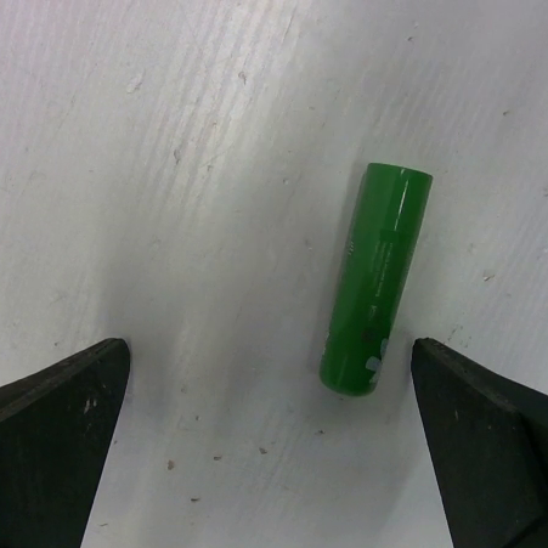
Q: Looking at the image, how far left or right of the fingertips is the green tube located at 395,191?
A: Best guess: 35mm to the right.
Q: How far must the end effector move forward until its tips are level with the green tube located at 395,191?
A: The green tube located at 395,191: 21mm.
